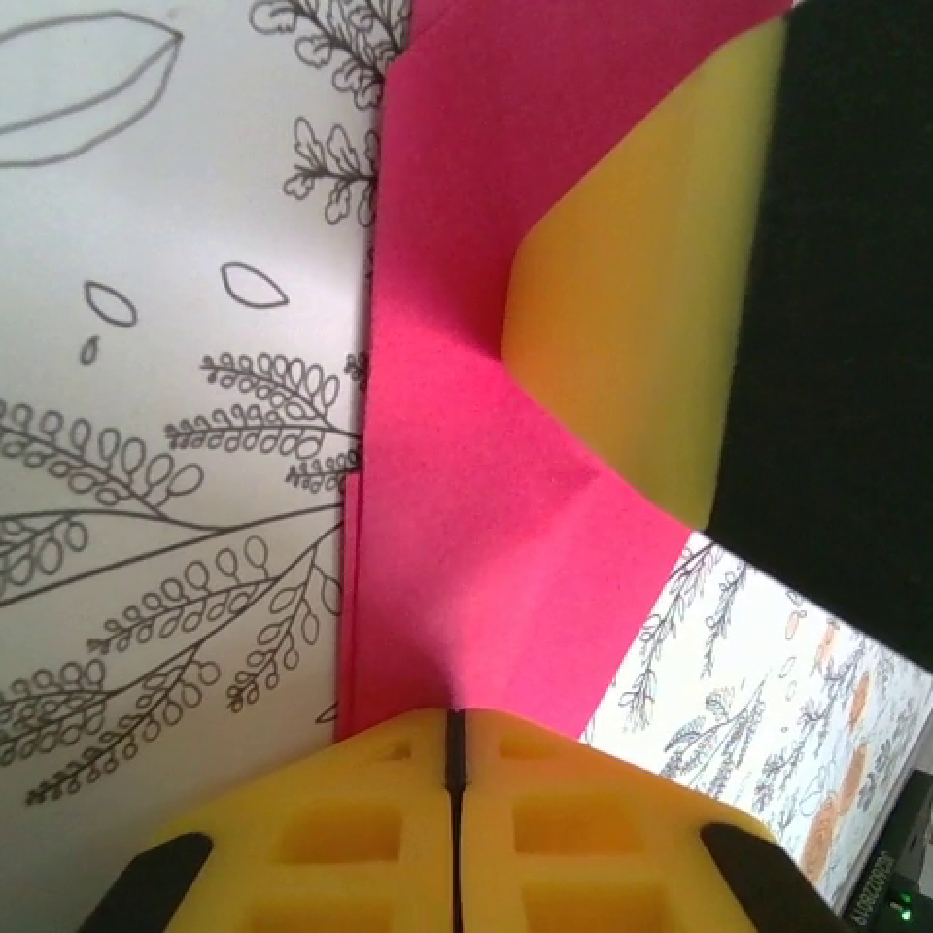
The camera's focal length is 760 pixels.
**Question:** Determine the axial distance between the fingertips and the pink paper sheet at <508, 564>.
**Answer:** 0.5 in

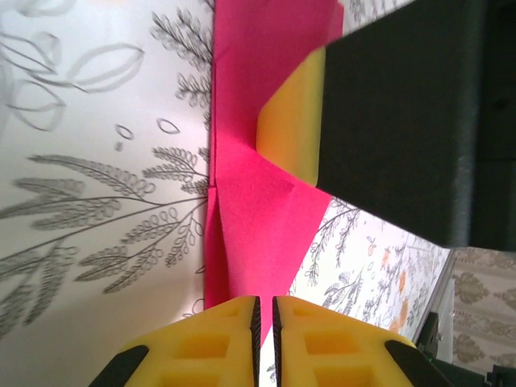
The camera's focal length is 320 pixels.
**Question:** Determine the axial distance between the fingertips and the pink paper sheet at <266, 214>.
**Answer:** 1.6 in

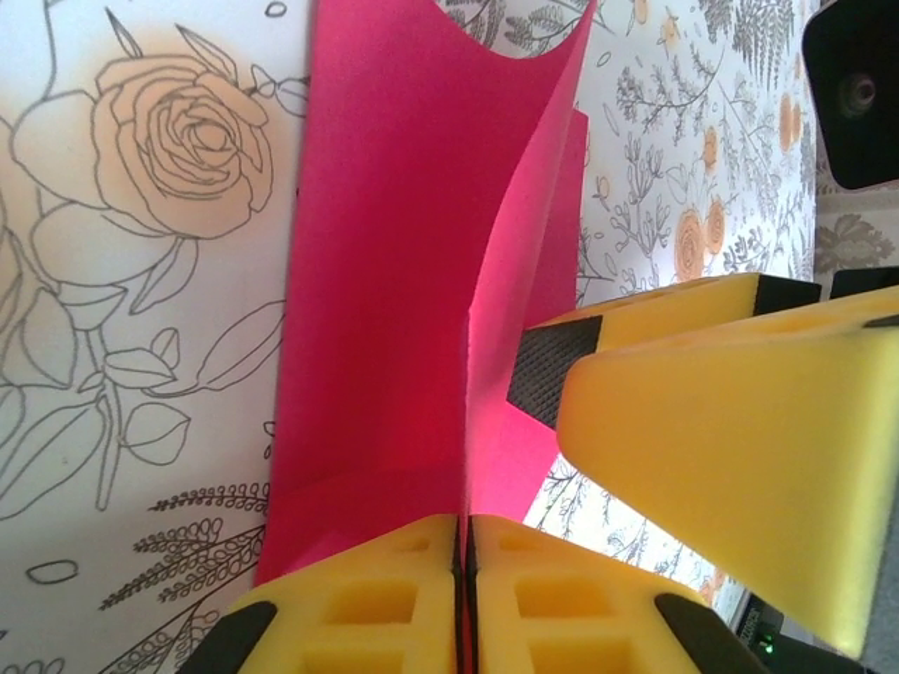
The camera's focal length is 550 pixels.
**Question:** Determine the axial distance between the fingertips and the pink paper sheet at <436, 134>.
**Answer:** 2.0 in

